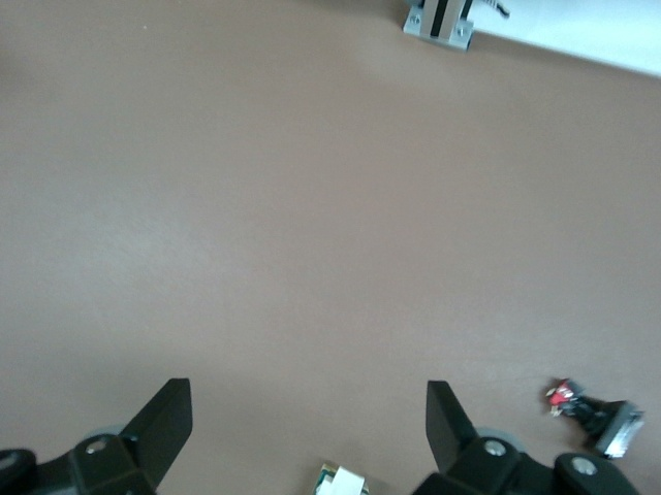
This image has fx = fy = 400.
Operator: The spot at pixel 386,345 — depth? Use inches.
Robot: about 15.2 inches
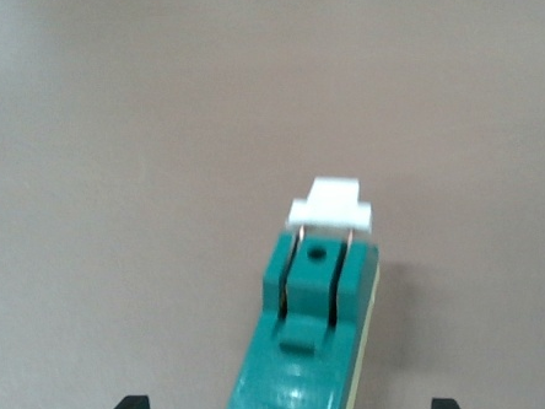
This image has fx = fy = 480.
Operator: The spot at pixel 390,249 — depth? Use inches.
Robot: about 10.2 inches
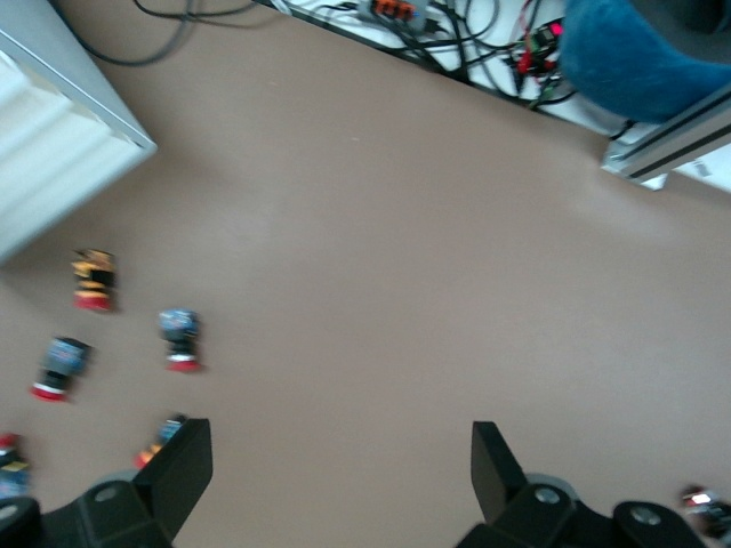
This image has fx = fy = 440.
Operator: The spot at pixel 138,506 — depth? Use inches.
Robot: about 3.9 inches
